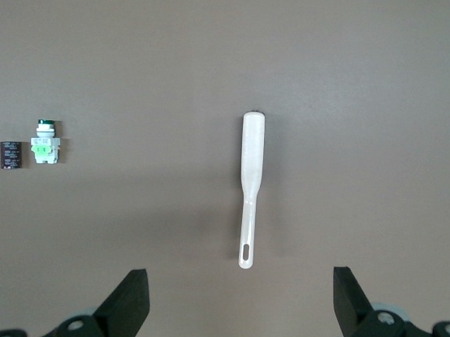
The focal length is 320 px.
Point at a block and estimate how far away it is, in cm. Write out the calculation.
Position in the image: (9, 153)
Edges: (10, 141), (10, 169)
Size in the image = 169 - 141 = 28 px
Physical size: about 5.4 cm
Depth = focal length * physical size / size in the image = 320 * 5.4 / 28 = 61.7 cm
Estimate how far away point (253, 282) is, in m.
0.654
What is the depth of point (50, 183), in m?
0.634
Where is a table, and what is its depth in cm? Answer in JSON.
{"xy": [240, 300], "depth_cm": 65.6}
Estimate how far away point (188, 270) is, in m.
0.652
